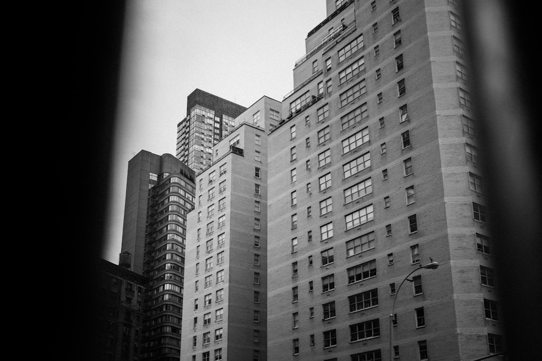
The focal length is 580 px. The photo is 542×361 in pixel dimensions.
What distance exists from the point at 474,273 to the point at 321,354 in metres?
23.3

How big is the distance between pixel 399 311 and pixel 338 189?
20.2 meters

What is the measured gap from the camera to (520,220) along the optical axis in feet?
6.88

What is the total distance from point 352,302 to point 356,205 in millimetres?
12158

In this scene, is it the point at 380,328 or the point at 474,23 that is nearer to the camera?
the point at 474,23

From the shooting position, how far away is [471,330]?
56031 mm

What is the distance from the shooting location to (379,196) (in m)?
70.6

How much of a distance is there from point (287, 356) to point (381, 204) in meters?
24.8

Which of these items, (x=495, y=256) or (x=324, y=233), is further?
(x=324, y=233)

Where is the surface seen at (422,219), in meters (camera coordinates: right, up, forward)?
(16.59, -4.32, 63.90)

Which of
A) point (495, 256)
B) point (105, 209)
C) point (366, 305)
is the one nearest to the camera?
point (495, 256)

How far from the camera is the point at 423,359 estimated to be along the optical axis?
193 ft

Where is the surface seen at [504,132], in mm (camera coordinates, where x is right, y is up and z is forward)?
(855, 175, 2128)

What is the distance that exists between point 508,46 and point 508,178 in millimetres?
550

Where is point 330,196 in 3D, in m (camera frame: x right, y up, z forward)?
(8.07, -2.13, 78.57)

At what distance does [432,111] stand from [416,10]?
15.6 m

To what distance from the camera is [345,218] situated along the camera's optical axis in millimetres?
75028

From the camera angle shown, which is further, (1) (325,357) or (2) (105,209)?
(1) (325,357)

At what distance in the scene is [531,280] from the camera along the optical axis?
81.1 inches

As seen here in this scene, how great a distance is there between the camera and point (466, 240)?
2363 inches

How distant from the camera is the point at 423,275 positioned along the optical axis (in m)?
61.5

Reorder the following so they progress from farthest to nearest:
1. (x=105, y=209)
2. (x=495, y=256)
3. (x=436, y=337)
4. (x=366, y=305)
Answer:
(x=366, y=305) → (x=436, y=337) → (x=105, y=209) → (x=495, y=256)

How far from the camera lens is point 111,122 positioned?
2.79 metres
